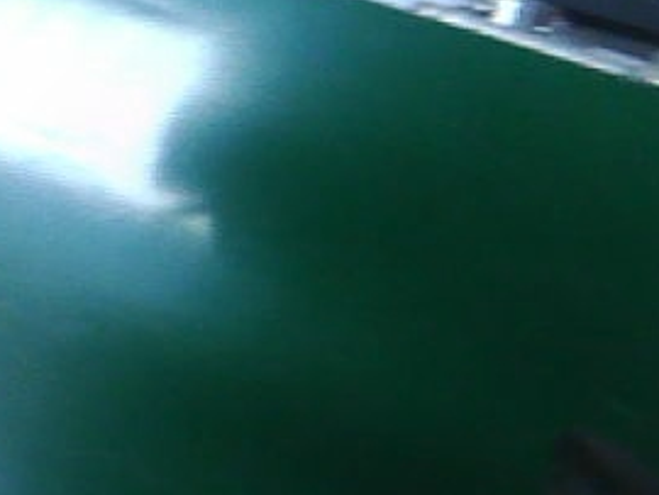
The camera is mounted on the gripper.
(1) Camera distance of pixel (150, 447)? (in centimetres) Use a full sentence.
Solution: From where the picture was taken, pixel (150, 447) is about 26.7 cm away.
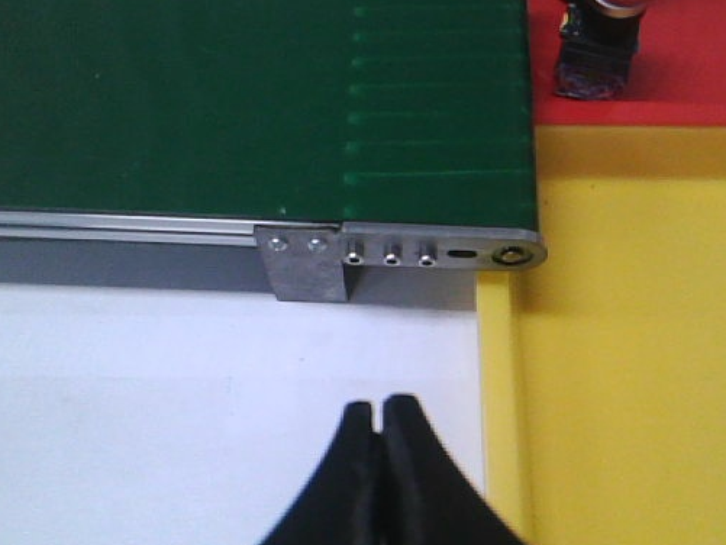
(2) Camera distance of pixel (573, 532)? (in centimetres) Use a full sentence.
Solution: From where the picture was taken, pixel (573, 532) is about 28.9 cm away.
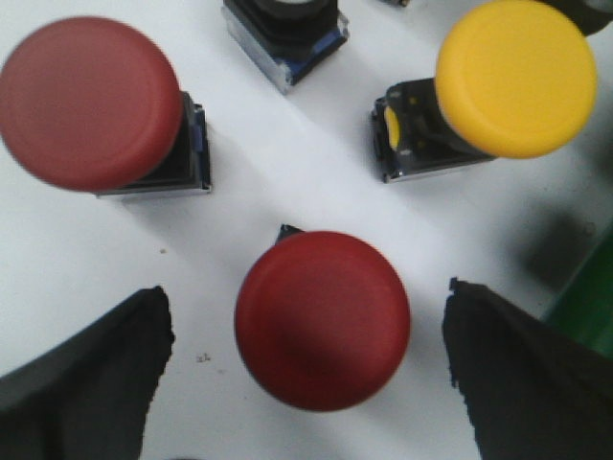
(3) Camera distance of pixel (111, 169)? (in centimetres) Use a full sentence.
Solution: From where the picture was taken, pixel (111, 169) is about 10.0 cm away.
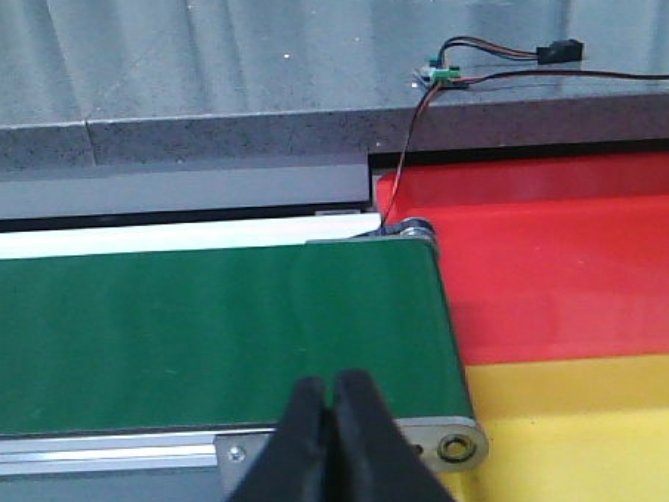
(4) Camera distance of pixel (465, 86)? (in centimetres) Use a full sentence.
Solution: From where the picture was taken, pixel (465, 86) is about 58.9 cm away.
